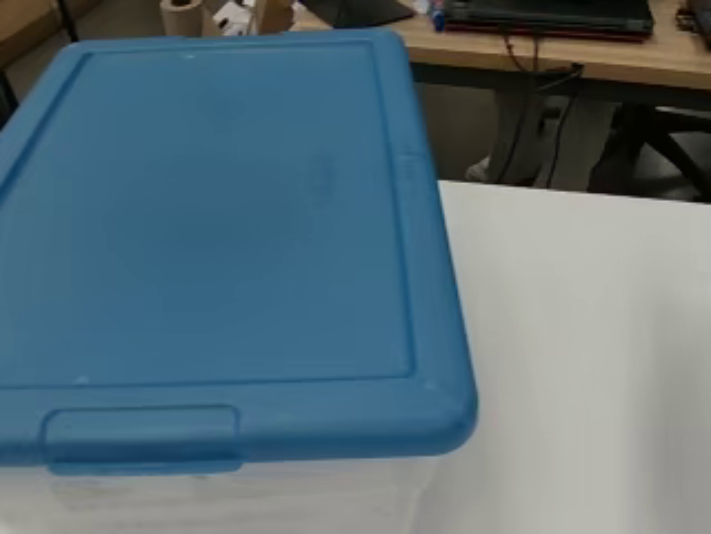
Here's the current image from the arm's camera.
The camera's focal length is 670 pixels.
Distance, the spot at (652, 330) to the spot at (674, 508), in cm? Return JSON.

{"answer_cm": 15.5}

I need to know if the spot at (298, 256) is closer than 54 cm to the camera. Return JSON.

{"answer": true}

Camera-to-spot at (512, 308) range, in cm? Return JSON.

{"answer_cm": 60.0}

Along the viewing direction, how far away is the spot at (461, 475), in cm? Return JSON.

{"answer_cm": 48.8}

